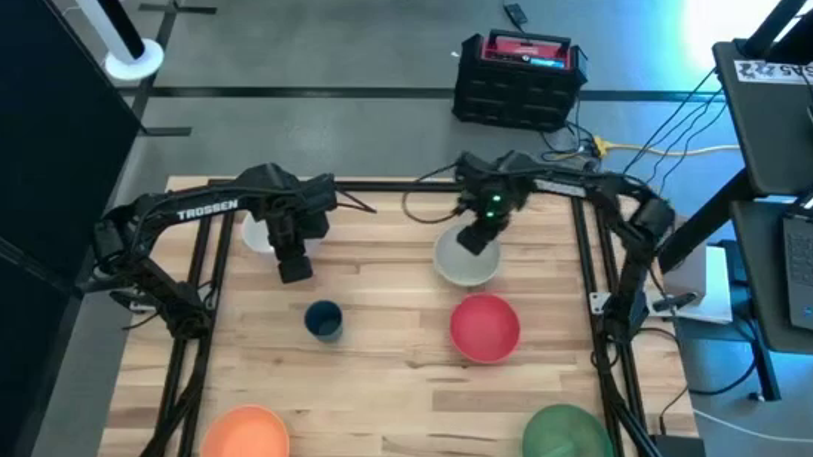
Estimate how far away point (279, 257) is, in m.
0.928
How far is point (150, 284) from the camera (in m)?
0.801
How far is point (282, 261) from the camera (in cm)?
88.9
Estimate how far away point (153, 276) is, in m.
0.788
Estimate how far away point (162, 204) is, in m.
0.683
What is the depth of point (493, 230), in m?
1.008
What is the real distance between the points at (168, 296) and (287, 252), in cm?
22.5
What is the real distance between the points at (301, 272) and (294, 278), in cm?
1.9
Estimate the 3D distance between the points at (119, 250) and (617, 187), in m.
0.747
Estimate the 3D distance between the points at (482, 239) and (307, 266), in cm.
36.1
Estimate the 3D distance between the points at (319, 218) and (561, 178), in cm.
44.8
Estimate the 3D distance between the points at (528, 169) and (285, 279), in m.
0.484
